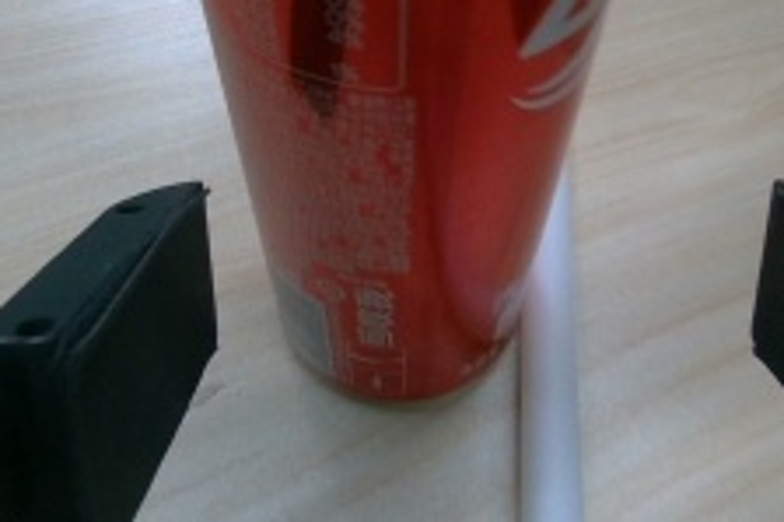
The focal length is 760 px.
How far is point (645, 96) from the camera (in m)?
0.23
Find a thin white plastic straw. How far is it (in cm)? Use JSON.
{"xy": [547, 422], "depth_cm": 15.8}
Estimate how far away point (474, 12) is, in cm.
8.0
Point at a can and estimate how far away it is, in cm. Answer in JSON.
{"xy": [425, 54], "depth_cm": 8.3}
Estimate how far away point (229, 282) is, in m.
0.18
